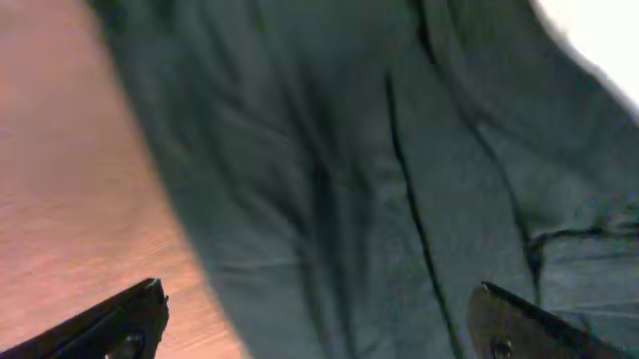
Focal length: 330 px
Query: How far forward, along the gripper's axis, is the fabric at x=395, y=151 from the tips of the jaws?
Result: About 10.5 cm
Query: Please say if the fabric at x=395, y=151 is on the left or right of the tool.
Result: Right
